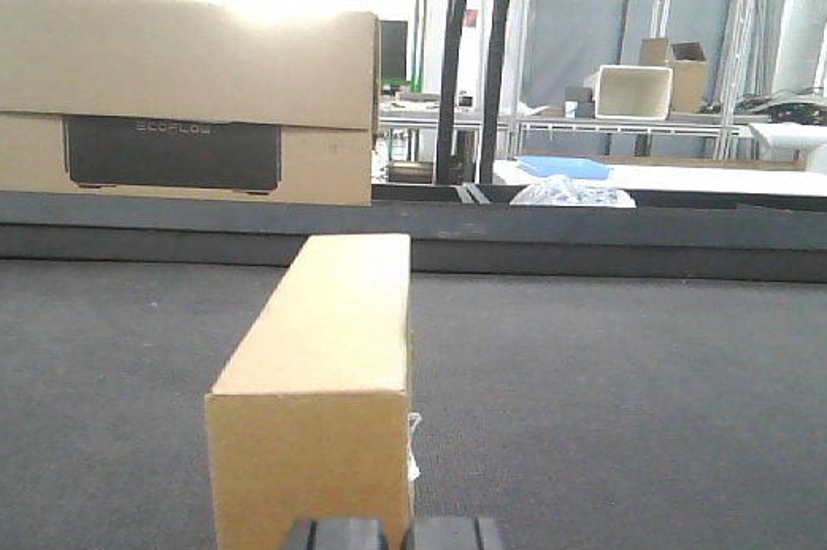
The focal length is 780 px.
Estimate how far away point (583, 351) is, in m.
0.70
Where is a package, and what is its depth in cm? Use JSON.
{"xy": [308, 403], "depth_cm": 19.7}
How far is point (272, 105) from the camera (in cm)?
89.7
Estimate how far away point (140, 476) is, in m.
0.45
